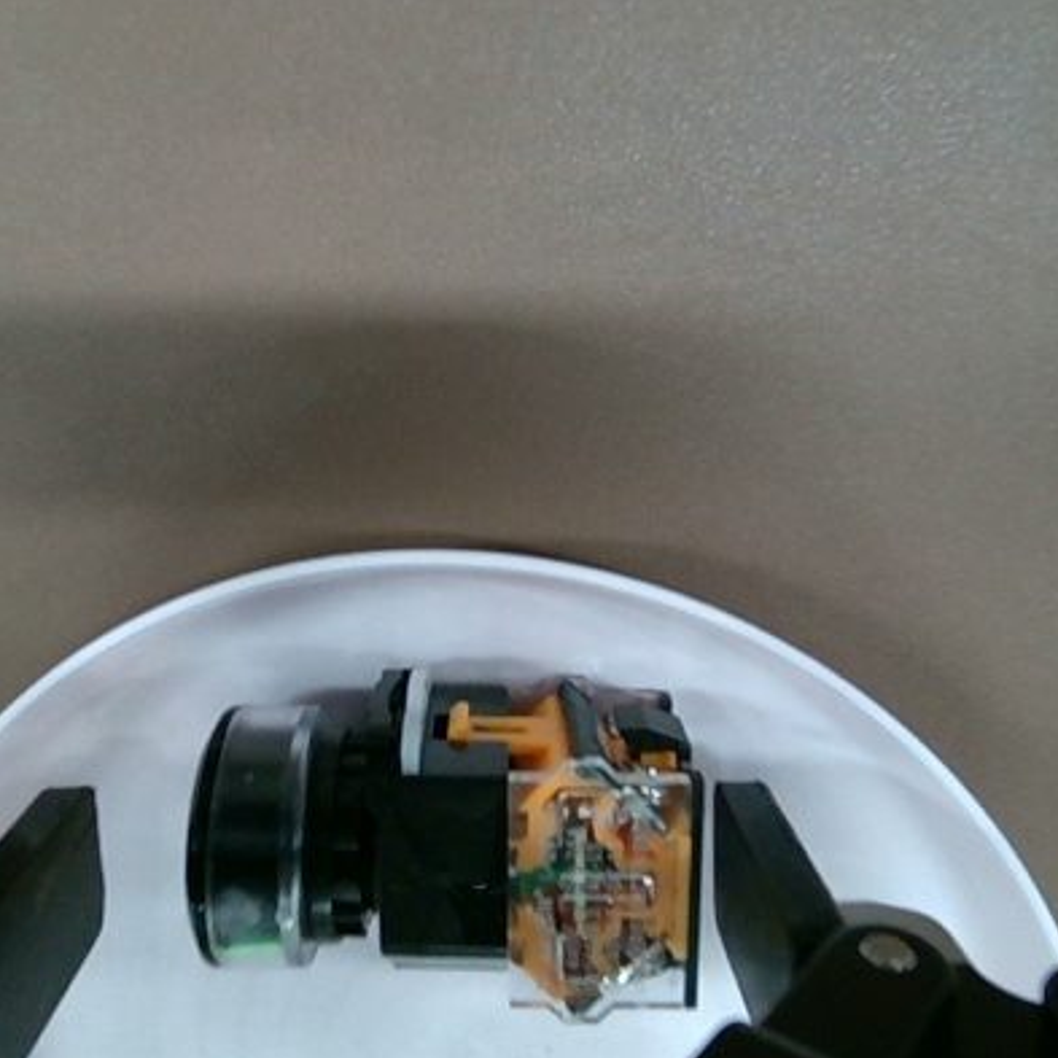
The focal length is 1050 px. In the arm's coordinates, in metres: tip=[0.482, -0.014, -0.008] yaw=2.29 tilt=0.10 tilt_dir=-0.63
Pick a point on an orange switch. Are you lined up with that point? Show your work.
Orange switch: pixel (450, 846)
Where the gripper would land: (406, 803)
Offset right in the picture: about 0.010 m
Offset up in the picture: about 0.010 m (measured in the arm's xy plane; from this camera angle, the point appears below the landing spot)
Picture right, in the arm's axes = (cos(yaw), sin(yaw)) = (cos(2.29), sin(2.29)) = (-0.659, 0.752)
Picture up, in the arm's axes = (-sin(yaw), cos(yaw)) = (-0.752, -0.659)
Move = offset right * picture right + offset up * picture up = 0.010 * (-0.659, 0.752) + 0.010 * (-0.752, -0.659) = (-0.014, 0.001) m
New position = tip + move = (0.482, -0.014) + (-0.014, 0.001) = (0.468, -0.013) m
Length of the move = sqrt((-0.014)^2 + 0.001^2) = 0.014 m
Lined up (within 0.02 m)? 0.014 < 0.02, so yes
